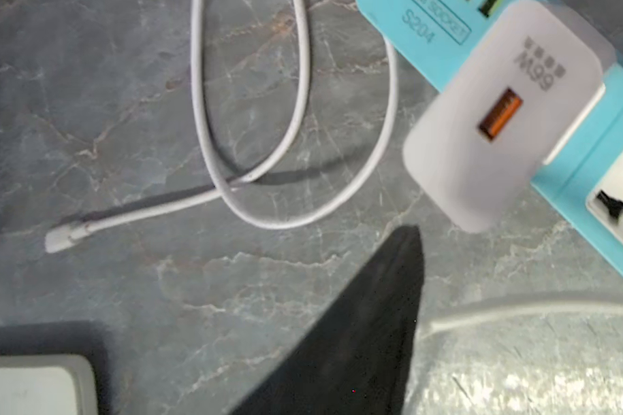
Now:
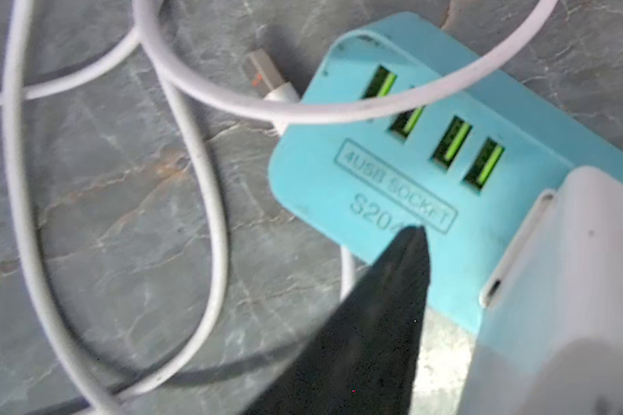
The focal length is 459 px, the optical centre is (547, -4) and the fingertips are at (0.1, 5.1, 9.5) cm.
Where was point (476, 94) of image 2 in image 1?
out of view
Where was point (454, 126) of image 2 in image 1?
out of view
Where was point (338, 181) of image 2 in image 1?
out of view
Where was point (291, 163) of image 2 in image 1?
out of view
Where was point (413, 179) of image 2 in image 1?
[445, 4]
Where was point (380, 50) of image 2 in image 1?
out of view
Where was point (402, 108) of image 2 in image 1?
out of view
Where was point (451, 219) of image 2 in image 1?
[466, 34]
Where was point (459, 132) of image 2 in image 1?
out of view
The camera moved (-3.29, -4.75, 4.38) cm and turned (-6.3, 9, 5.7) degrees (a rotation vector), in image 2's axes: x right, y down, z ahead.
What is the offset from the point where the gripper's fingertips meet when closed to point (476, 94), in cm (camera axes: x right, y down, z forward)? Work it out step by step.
Match in image 1: out of view, so can't triangulate
Depth ≈ 11.7 cm
Right of the camera ≈ -1.8 cm
Down from the camera ≈ 2.3 cm
Offset = (right, down, depth) - fingertips = (-1.8, 2.3, 11.7) - (0.1, 5.1, 9.5) = (-1.9, -2.8, 2.2) cm
Between the fingers? no
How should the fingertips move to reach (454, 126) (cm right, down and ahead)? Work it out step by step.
Match in image 1: out of view, so can't triangulate
Depth ≈ 11.4 cm
Right of the camera ≈ -2.3 cm
Down from the camera ≈ 3.0 cm
Offset = (right, down, depth) - fingertips = (-2.3, 3.0, 11.4) - (0.1, 5.1, 9.5) = (-2.4, -2.1, 1.9) cm
Between the fingers? no
